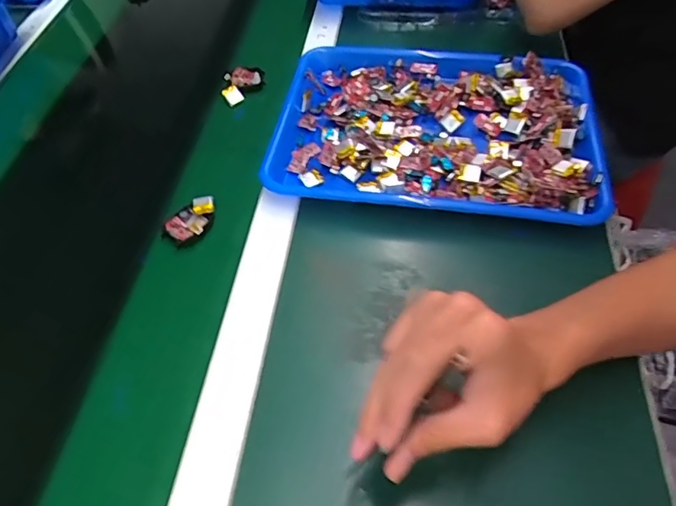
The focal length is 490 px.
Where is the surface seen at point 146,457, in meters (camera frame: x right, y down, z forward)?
(-0.173, 0.185, 0.444)

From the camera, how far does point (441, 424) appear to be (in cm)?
27.7

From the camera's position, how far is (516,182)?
0.47 metres

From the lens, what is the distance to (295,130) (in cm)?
54.0

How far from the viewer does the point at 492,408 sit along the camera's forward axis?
0.28 metres

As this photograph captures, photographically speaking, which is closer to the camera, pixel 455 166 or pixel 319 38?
pixel 455 166

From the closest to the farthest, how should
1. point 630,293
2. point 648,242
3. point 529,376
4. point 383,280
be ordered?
point 529,376, point 630,293, point 383,280, point 648,242

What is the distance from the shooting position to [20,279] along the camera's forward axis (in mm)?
1063

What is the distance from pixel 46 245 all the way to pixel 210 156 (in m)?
0.76

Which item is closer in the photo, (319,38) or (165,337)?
(165,337)

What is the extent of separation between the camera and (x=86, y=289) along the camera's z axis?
1163 mm

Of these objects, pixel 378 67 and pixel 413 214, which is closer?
pixel 413 214

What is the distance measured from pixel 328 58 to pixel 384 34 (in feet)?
0.44

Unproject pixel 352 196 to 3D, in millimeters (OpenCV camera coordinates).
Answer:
(14, -53, 465)

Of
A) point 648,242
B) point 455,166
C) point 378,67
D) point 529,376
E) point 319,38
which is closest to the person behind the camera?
point 529,376

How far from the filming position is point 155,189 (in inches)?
50.25

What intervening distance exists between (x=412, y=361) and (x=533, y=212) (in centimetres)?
24.4

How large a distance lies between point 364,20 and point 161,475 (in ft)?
2.03

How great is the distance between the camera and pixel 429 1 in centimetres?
66.7

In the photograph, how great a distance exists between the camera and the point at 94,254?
1.19m

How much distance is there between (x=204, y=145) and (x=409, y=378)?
412mm

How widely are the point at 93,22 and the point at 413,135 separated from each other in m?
2.20

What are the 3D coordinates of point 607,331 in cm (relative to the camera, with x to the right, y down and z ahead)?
(18.2, 5.3, 33.3)
